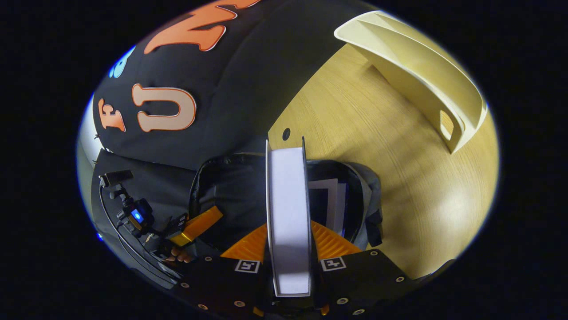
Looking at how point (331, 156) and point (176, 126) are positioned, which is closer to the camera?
point (331, 156)

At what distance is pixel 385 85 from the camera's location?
0.219 m

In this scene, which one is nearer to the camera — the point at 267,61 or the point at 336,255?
the point at 336,255

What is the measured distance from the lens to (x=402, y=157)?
7.87 inches

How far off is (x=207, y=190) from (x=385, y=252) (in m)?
0.365

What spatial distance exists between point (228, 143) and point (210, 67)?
48.0cm

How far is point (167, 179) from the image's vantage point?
0.620m

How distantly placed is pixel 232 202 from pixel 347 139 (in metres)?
0.296

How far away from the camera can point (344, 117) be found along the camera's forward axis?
33.3 centimetres

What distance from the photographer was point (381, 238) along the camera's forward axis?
0.644 ft

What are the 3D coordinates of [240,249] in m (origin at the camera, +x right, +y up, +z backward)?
(-0.035, -0.076, -0.088)

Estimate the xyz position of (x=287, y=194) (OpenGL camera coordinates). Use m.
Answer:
(0.002, -0.030, -0.119)

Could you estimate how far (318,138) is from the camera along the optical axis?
16.25 inches

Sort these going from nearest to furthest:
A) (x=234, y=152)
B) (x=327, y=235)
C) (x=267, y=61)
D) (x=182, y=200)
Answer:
(x=327, y=235), (x=267, y=61), (x=182, y=200), (x=234, y=152)

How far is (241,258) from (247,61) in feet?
1.727

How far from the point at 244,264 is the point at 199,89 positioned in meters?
0.558

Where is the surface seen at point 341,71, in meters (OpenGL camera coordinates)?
(0.179, 0.328, -0.335)

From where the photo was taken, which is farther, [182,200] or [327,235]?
[182,200]

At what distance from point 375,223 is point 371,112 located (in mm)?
268

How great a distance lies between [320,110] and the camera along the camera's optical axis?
0.413m

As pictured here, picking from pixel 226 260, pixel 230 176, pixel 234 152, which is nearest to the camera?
pixel 226 260

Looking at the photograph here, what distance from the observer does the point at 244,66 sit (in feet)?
1.156

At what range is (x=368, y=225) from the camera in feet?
0.701
